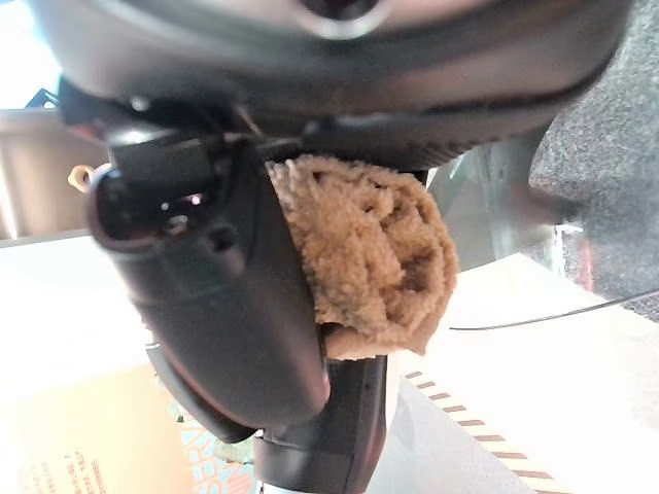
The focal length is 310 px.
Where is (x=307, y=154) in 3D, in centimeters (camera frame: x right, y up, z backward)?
(-0.5, 2.5, -7.6)

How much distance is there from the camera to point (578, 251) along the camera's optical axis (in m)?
0.568

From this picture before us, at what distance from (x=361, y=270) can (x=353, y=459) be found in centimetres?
15.5

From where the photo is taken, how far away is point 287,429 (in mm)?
178

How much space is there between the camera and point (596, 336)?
0.617m

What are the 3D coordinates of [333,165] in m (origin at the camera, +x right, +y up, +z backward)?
(0.001, 0.024, -0.083)

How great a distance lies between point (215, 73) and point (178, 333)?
0.152 feet

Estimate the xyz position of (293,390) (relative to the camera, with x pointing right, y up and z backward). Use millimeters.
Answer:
(-8, -33, -77)

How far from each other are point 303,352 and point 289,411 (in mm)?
18

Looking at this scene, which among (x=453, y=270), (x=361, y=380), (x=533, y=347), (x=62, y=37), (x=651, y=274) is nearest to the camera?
(x=62, y=37)

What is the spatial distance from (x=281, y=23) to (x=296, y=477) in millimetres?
202

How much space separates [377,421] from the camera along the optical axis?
18.2 cm

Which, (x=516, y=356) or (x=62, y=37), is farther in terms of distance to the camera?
(x=516, y=356)

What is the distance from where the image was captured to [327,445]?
0.175 metres

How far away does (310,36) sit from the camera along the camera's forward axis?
0.155 ft

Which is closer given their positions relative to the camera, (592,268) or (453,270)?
(453,270)

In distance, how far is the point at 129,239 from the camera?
54 millimetres

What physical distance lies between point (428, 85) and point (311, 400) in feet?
0.248

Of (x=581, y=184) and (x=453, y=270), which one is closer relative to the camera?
(x=453, y=270)

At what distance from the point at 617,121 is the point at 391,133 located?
2.048ft

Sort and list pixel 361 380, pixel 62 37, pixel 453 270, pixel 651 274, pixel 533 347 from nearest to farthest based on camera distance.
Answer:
pixel 62 37 < pixel 453 270 < pixel 361 380 < pixel 651 274 < pixel 533 347

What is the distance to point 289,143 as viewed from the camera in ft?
0.217

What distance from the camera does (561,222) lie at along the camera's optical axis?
1.914 ft
